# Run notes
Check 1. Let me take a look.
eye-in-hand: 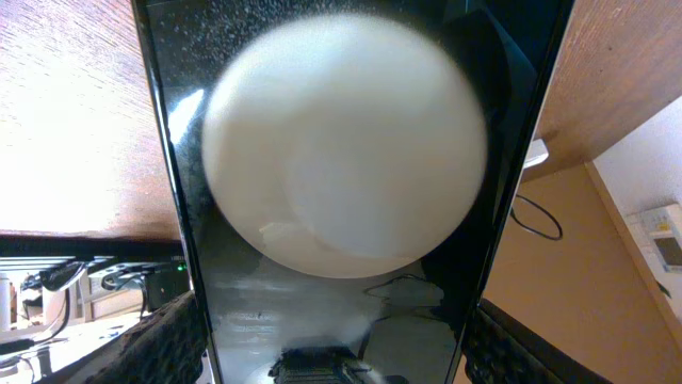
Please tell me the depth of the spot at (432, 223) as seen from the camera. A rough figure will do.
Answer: Roughly 8 centimeters
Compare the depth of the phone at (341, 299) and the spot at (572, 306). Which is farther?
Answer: The spot at (572, 306)
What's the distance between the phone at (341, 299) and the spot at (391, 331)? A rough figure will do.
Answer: Roughly 2 centimeters
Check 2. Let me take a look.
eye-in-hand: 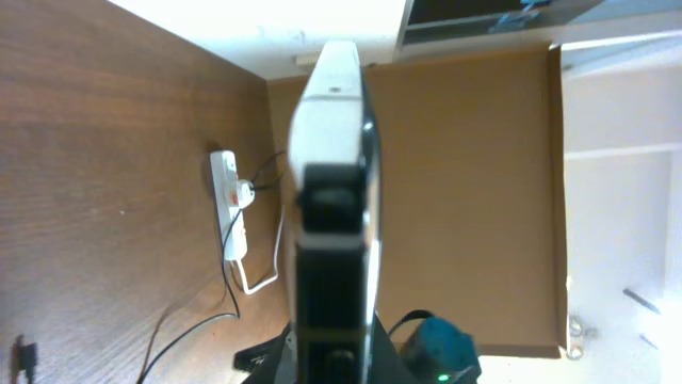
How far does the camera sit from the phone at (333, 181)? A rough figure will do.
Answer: Roughly 5 centimeters
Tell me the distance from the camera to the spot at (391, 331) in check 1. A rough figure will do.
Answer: Roughly 9 centimeters
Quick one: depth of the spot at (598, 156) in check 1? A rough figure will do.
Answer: Roughly 79 centimeters
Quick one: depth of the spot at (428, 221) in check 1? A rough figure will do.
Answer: Roughly 8 centimeters
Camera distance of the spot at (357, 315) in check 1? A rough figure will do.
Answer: Roughly 9 centimeters
